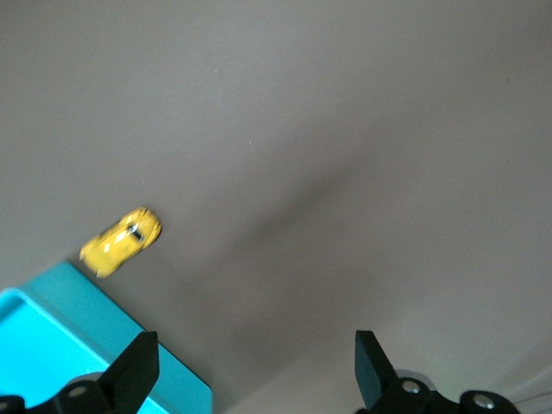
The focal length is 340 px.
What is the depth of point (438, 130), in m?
0.44
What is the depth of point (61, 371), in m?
0.49
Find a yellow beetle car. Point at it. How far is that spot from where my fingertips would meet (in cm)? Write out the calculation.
Where the fingertips would meet: at (257, 337), depth ≈ 16.4 cm
Yellow beetle car: at (125, 239), depth ≈ 42.3 cm
Forward = object depth − fingertip depth = 42.3 − 16.4 = 25.9 cm
Right of the fingertips ≈ -18.4 cm
Down from the fingertips ≈ -2.6 cm
Total distance = √(forward² + right² + down²) = √(25.9² + (-18.4)² + (-2.6)²) = 31.9 cm
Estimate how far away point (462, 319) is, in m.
0.53
